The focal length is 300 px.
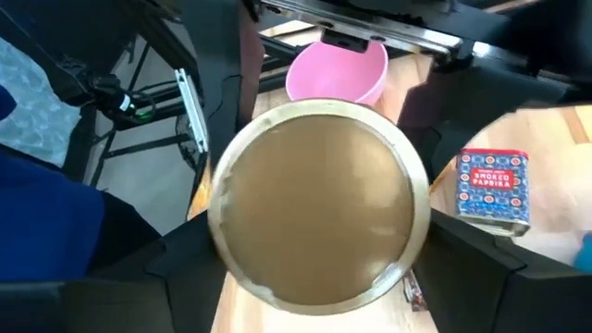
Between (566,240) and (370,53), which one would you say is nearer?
(566,240)

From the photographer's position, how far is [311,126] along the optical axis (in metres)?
0.078

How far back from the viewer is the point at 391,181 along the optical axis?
7.8 centimetres

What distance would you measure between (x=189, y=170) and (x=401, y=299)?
161.6cm

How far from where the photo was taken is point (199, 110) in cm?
55.1

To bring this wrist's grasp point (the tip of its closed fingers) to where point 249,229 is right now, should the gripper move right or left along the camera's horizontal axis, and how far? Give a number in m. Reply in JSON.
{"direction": "left", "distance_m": 0.023}

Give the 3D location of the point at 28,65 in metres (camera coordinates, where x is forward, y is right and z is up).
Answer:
(2.045, -1.821, 0.680)

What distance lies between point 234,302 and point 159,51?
1.338 ft

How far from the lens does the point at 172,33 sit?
47.9 cm

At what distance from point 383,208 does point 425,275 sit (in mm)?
37

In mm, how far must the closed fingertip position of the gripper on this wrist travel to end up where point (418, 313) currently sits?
275

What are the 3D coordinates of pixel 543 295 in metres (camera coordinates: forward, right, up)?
(0.057, 0.048, -0.025)

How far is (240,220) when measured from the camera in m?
0.081

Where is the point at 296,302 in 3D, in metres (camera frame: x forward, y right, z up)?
(0.083, 0.001, -0.038)

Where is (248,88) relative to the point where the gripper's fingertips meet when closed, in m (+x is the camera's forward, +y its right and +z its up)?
(0.004, -0.028, 0.047)

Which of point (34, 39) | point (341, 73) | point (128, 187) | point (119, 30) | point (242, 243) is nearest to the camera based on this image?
point (242, 243)

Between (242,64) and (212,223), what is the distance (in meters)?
0.053

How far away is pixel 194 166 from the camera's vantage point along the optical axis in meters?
1.368

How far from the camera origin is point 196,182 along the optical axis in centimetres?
53.2

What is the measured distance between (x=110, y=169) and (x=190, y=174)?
75.6 cm

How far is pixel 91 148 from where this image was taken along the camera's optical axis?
2228 millimetres

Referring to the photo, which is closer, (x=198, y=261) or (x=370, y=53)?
(x=198, y=261)

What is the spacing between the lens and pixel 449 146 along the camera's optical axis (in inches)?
3.93

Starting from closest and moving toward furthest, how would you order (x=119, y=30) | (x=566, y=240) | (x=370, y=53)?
(x=566, y=240) < (x=370, y=53) < (x=119, y=30)

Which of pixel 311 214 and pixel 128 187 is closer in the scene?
pixel 311 214

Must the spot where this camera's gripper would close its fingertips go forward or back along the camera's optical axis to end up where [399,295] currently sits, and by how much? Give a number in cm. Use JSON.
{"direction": "forward", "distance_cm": 22.0}

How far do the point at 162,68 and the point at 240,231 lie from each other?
2.782 metres
